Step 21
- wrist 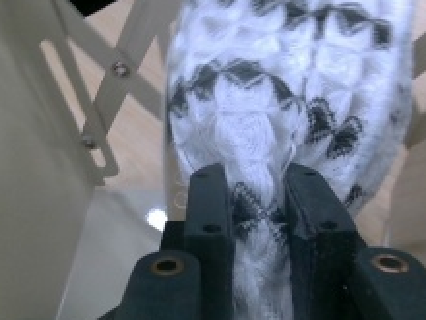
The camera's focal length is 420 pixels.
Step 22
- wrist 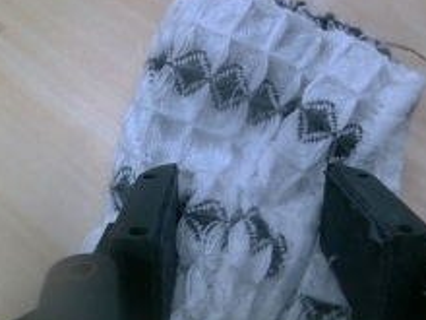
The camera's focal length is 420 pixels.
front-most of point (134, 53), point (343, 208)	point (343, 208)
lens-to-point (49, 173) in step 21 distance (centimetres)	22.7
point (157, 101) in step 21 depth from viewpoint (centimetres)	22.1
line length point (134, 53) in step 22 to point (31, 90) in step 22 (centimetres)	3.9
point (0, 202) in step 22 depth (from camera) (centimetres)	13.1
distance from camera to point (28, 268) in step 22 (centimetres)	12.1
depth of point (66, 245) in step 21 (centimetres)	24.4
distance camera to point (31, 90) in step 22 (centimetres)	15.0
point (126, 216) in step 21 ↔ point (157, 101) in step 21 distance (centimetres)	8.6
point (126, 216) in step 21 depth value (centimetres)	26.9
